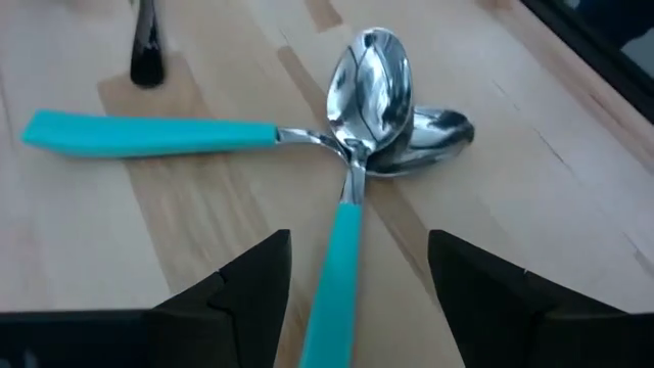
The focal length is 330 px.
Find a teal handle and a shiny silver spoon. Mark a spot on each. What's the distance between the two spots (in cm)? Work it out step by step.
Teal handle: at (76, 134), depth ≈ 14.2 cm
Shiny silver spoon: at (371, 88), depth ≈ 13.9 cm
Gap in the image plane ≈ 12.9 cm
Depth gap = 14.2 - 13.9 = 0.3 cm
Total distance = √(gap in the image plane² + depth gap²) = √(12.9² + 0.3²) = 12.9 cm
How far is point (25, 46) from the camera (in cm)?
17.7
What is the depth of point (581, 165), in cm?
15.2
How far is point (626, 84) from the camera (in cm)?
16.8
